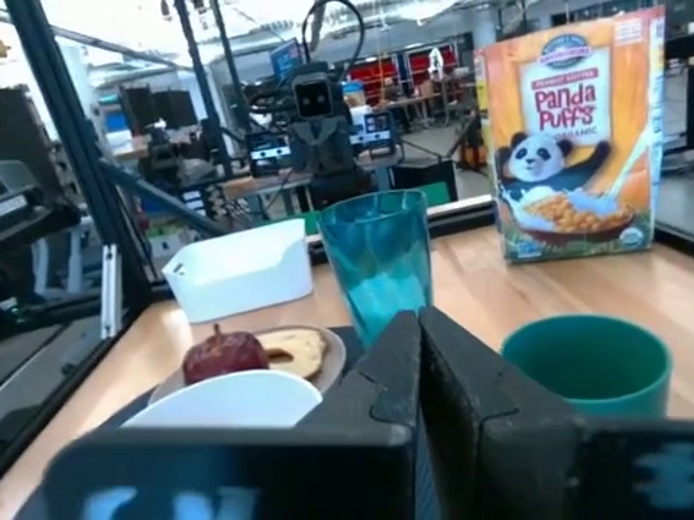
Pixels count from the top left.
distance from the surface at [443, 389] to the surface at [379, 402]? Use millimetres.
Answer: 18
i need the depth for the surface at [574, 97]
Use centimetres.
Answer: 50.6
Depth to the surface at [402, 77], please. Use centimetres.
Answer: 473.2
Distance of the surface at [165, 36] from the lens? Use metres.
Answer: 4.514
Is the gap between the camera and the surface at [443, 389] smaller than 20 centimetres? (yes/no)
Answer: Yes
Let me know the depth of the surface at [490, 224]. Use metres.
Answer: 0.773
